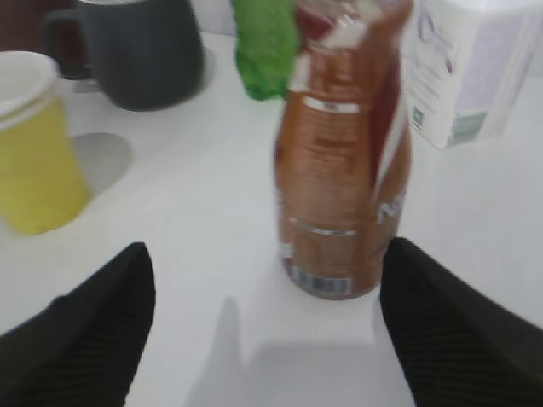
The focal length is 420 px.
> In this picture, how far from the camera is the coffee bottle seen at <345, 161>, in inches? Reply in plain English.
In camera coordinates, the coffee bottle seen at <345, 161> has a depth of 5.1in.
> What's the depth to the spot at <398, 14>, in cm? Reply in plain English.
From the lens, the spot at <398, 14> is about 10.6cm away.
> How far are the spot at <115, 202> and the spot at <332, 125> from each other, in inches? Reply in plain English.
The 3D distance between the spot at <115, 202> and the spot at <332, 125> comes to 6.2in.
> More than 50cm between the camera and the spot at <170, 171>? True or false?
False
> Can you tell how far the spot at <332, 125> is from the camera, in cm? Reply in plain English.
Seen from the camera, the spot at <332, 125> lies at a depth of 12.3cm.
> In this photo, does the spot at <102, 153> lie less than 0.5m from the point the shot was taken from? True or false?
True
